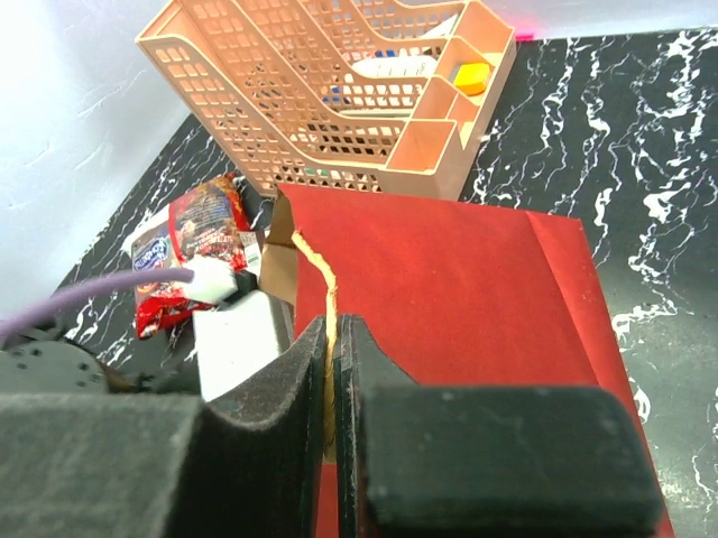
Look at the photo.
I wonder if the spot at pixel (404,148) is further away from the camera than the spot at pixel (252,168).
no
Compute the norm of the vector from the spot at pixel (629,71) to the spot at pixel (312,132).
433 mm
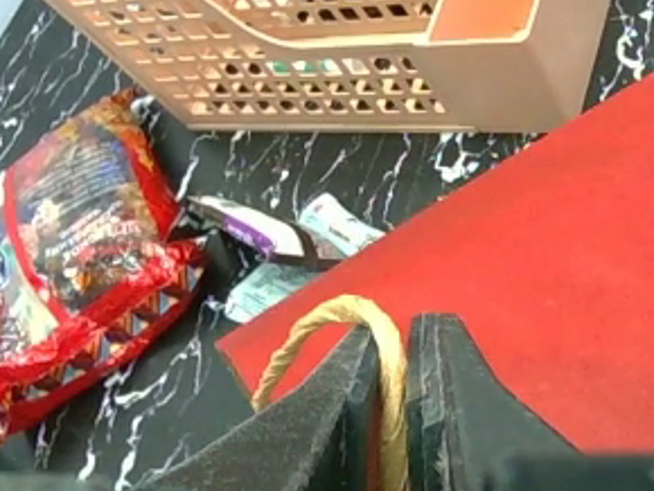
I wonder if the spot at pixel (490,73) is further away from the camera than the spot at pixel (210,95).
no
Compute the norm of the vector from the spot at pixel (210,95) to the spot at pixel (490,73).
231 mm
